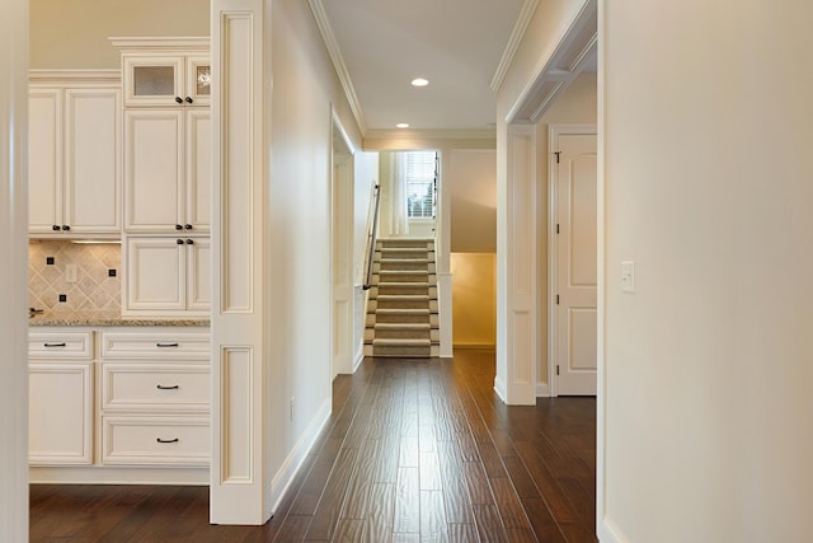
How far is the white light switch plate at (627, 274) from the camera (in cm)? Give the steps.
Opposite edges: (628, 260), (628, 292)
Physical span ≈ 11.8 cm
Span in the image = 292 - 260 = 32 px
Focal length ≈ 490 px
Distance from the camera = focal length * physical span / span in the image = 490 * 11.8 / 32 = 180.7 cm
